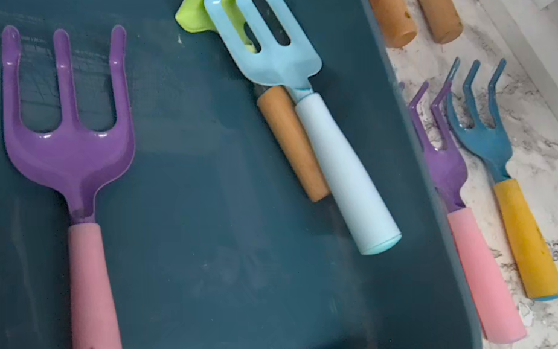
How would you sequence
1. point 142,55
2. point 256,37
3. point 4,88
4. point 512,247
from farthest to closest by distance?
point 512,247, point 256,37, point 142,55, point 4,88

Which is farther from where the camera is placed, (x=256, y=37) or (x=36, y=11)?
(x=256, y=37)

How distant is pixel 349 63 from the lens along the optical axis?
0.302 metres

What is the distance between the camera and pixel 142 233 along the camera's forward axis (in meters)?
0.223

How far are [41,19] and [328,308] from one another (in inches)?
9.87

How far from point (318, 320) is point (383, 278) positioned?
0.163 feet

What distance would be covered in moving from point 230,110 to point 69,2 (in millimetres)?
122

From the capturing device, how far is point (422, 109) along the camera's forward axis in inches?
16.68

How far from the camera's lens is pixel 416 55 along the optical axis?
0.448 meters

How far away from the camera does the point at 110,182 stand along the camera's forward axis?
223 millimetres

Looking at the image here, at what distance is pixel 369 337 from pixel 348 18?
200 mm

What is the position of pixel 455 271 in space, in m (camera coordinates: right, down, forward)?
(0.096, 0.054, 0.255)

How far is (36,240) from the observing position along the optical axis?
188 mm

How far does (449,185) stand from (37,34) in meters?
0.336

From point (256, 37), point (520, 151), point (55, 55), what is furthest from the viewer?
point (520, 151)

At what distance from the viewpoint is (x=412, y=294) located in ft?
0.885

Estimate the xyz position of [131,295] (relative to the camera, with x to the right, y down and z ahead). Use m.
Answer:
(-0.081, 0.063, 0.207)

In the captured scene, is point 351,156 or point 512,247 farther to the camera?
point 512,247

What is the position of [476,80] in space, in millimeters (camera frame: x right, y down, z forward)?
(193, -86, 491)

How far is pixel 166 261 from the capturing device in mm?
226

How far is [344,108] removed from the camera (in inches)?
12.01

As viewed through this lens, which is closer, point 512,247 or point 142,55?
point 142,55

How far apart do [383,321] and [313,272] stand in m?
0.054
